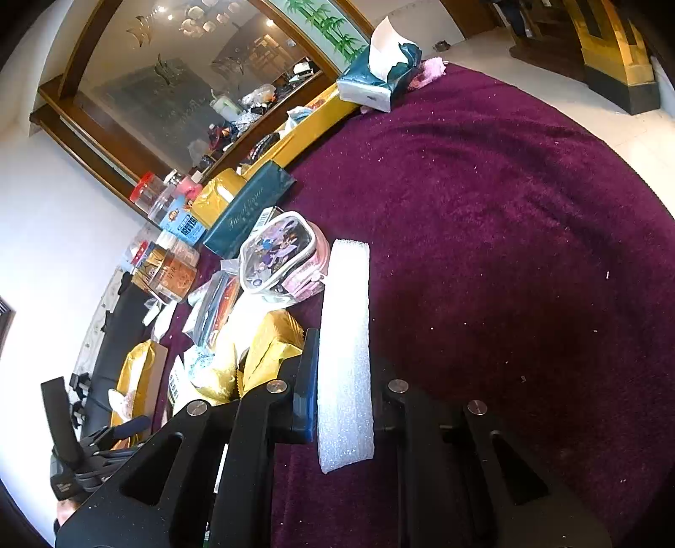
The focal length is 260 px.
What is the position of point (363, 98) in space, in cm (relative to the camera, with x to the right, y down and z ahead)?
(4.2, -26.2, 31.9)

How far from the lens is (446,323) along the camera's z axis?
119 mm

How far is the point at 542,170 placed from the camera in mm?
114

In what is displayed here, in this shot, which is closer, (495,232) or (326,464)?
(326,464)

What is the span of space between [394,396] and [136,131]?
6.134 feet

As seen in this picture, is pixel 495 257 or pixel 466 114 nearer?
pixel 495 257

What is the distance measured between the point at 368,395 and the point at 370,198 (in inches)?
7.10

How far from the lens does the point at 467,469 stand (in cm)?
5.1

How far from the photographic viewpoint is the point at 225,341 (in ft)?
0.693

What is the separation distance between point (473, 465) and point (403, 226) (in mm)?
155

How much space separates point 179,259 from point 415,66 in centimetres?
52.0

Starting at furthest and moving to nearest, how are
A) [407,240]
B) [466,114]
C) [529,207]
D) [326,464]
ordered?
[466,114] → [407,240] → [529,207] → [326,464]

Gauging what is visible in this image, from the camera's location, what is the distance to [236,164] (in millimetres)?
1105

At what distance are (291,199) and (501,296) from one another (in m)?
0.294

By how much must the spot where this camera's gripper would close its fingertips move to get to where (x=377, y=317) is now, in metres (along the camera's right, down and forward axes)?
(0.024, -0.012, 0.020)

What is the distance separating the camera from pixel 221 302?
0.225 metres

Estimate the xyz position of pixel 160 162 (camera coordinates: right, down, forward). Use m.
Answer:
(-1.134, -0.734, 1.300)

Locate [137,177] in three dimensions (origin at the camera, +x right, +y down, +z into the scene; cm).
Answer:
(-120.1, -59.9, 116.6)

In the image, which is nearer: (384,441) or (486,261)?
(384,441)

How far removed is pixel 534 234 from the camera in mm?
107

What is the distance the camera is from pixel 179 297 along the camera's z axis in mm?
424

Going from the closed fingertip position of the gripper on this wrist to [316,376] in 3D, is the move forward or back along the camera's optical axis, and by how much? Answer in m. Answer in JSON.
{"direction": "back", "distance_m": 0.042}

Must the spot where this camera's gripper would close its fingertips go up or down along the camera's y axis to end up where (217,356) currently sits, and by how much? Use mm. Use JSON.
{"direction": "down", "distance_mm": 34}

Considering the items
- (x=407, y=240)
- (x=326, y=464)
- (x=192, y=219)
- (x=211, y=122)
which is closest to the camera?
(x=326, y=464)

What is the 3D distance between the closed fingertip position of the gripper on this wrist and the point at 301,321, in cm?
6.3

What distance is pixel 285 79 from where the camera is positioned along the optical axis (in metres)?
0.912

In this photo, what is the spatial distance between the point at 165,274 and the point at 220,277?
0.256 m
